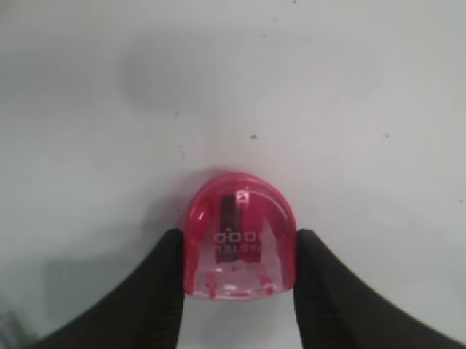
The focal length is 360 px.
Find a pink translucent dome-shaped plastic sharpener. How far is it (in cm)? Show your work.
Pixel: (240, 233)
Endpoints: (239, 300), (241, 174)
Size in pixels = sqrt((241 - 239)^2 + (300 - 174)^2) = 126 px
Physical size ≈ 4.2 cm
Distance = focal length * physical size / size in pixels = 360 * 4.2 / 126 = 12.0 cm
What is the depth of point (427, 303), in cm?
15.1
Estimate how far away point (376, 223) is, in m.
0.14
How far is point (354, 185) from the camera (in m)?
0.14
